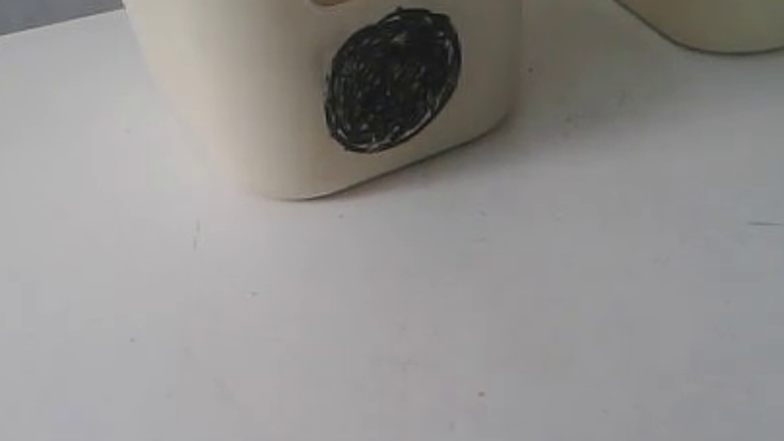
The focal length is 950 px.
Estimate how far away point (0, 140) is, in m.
0.578
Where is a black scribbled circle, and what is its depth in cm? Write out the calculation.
Location: (392, 76)
Edges: (327, 116), (458, 44)
Span in the image = √((458 - 327)² + (116 - 44)²) = 149 px
Physical span ≈ 6.8 cm
Depth = focal length · physical span / span in the image = 950 · 6.8 / 149 = 43.4 cm
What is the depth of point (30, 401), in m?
0.389
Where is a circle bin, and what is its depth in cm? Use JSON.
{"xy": [321, 80], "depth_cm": 41.8}
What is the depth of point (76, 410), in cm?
37.9
